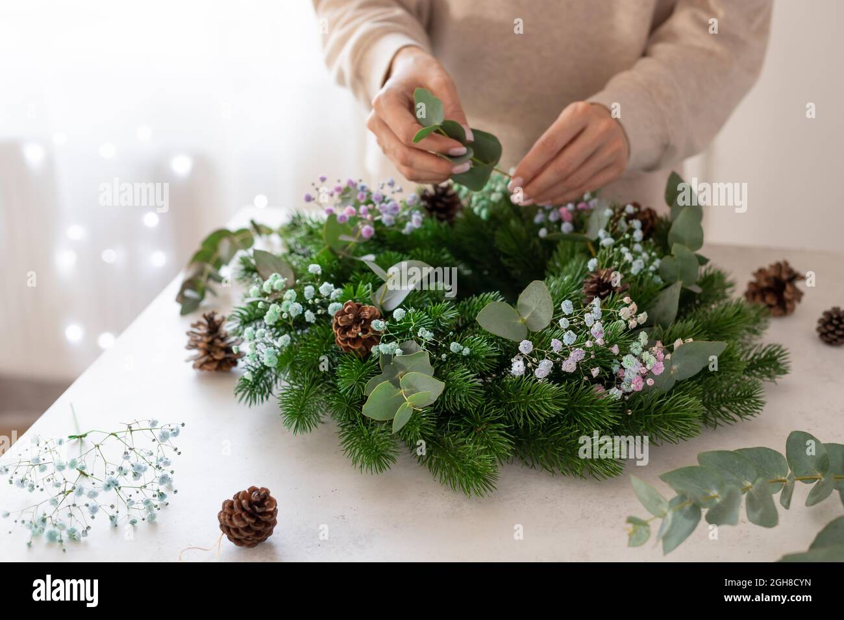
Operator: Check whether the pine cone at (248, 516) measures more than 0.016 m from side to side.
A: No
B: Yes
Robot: B: Yes
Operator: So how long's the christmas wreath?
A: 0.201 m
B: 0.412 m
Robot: B: 0.412 m
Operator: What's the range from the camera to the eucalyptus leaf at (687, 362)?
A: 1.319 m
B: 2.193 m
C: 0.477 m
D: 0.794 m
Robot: D: 0.794 m
